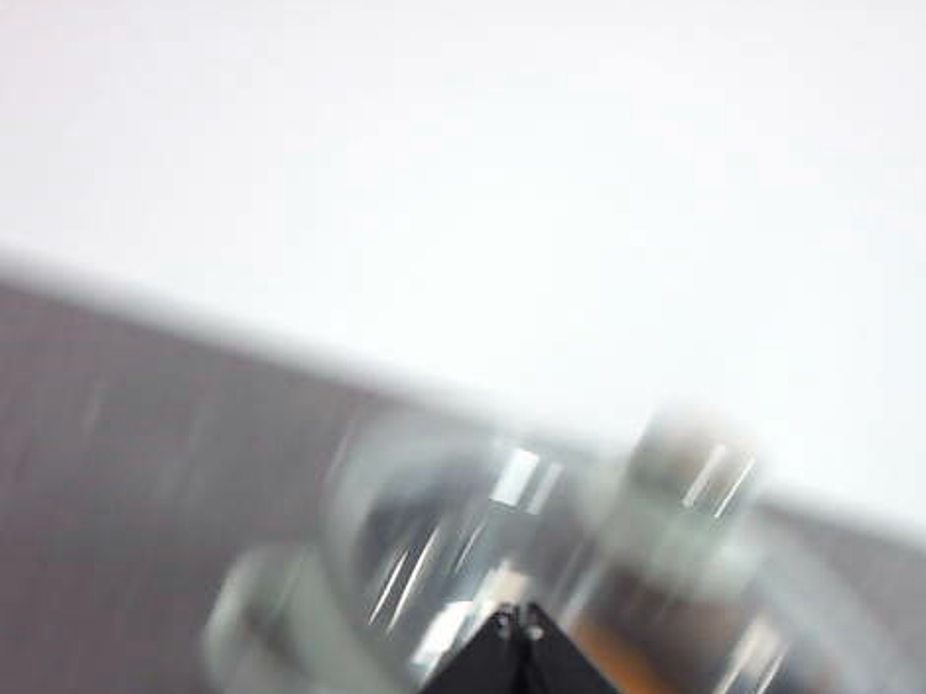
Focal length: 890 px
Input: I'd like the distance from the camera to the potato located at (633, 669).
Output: About 15.4 in.
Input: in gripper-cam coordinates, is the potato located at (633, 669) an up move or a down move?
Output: Down.
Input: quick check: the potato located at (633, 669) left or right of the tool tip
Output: Right.
